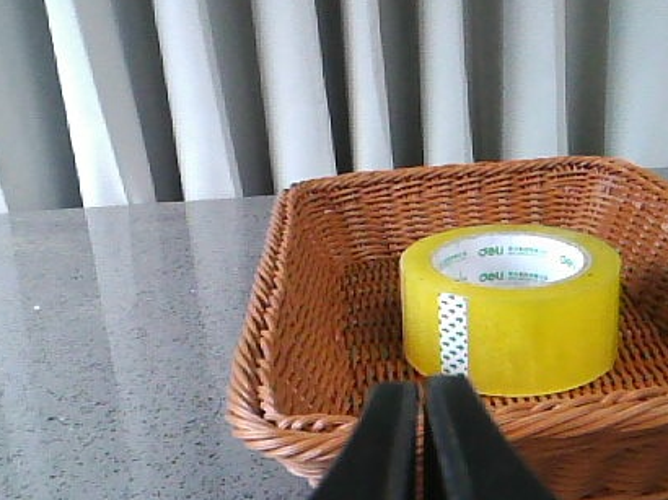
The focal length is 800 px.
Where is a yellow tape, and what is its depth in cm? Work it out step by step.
Pixel: (507, 303)
Endpoints: (403, 310), (618, 310)
Apparent size = 618 − 403 = 215 px
Real size ≈ 10.1 cm
Depth = focal length × real size ÷ apparent size = 800 × 10.1 ÷ 215 = 37.6 cm
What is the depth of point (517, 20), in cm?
72.6
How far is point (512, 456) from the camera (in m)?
0.089
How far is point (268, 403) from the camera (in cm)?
25.8
